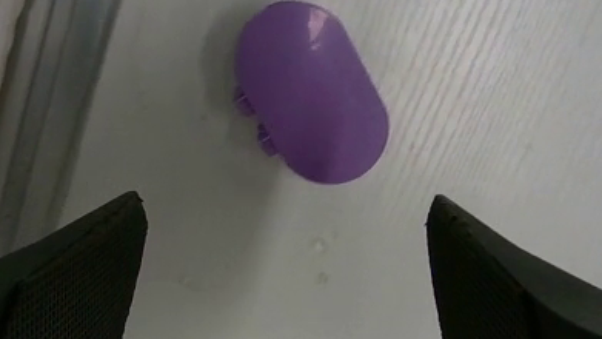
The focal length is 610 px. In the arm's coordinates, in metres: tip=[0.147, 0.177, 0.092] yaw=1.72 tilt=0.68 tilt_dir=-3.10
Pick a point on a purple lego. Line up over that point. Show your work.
Purple lego: at (313, 97)
Where the gripper would land: (275, 158)
Gap right in the picture: about 0.012 m
Gap up in the picture: about 0.020 m
Picture right, in the arm's axes = (cos(yaw), sin(yaw)) = (cos(1.72), sin(1.72)) = (-0.149, 0.989)
Picture up, in the arm's axes = (-sin(yaw), cos(yaw)) = (-0.989, -0.149)
Move = gap right * picture right + gap up * picture up = 0.012 * (-0.149, 0.989) + 0.020 * (-0.989, -0.149) = (-0.022, 0.009) m
New position = tip + move = (0.147, 0.177) + (-0.022, 0.009) = (0.125, 0.186) m
Length of the move = sqrt((-0.022)^2 + 0.009^2) = 0.024 m
Lined up before moving (within 0.02 m)? 0.024 >= 0.02, so no
